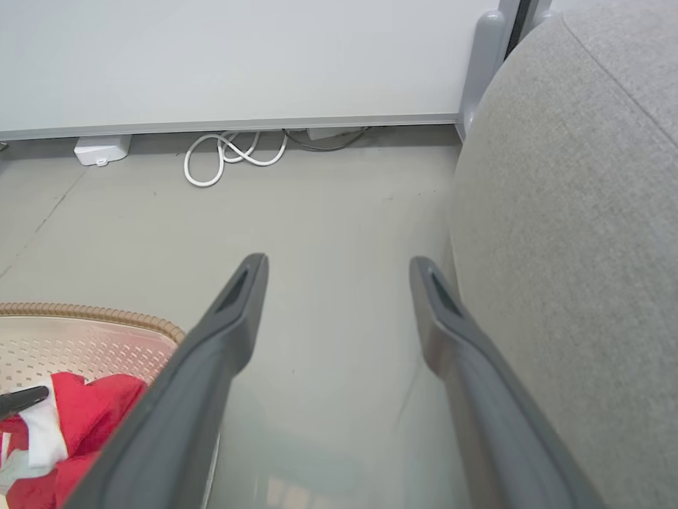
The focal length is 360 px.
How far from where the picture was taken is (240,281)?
95 millimetres

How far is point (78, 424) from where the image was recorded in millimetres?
267

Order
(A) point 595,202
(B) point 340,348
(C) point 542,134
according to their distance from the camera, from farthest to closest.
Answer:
(B) point 340,348 > (C) point 542,134 > (A) point 595,202

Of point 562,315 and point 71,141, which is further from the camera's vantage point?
point 71,141

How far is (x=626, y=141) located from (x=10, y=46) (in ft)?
2.657

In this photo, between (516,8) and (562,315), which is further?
(516,8)

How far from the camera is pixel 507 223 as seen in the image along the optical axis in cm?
24.2

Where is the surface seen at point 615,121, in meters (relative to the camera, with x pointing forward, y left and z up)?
(0.173, -0.139, 0.067)

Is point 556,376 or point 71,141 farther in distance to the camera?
point 71,141

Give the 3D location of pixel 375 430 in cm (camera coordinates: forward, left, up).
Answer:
(39.1, -3.9, -19.1)

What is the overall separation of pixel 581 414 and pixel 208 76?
0.645m

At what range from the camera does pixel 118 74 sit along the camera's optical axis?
1.895ft

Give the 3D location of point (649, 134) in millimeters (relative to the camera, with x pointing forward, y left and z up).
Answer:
(156, -142, 55)

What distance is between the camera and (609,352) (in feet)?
0.471

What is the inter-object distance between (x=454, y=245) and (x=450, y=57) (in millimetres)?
351

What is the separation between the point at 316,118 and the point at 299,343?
0.401 metres

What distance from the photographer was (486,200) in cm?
28.4

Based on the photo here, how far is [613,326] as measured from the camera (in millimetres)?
144

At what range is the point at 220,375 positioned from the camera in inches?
2.93

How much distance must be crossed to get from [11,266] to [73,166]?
0.832 feet

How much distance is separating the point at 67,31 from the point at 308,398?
0.644m

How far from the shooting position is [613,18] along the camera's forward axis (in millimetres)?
219

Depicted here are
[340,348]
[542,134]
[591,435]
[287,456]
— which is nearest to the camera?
[591,435]
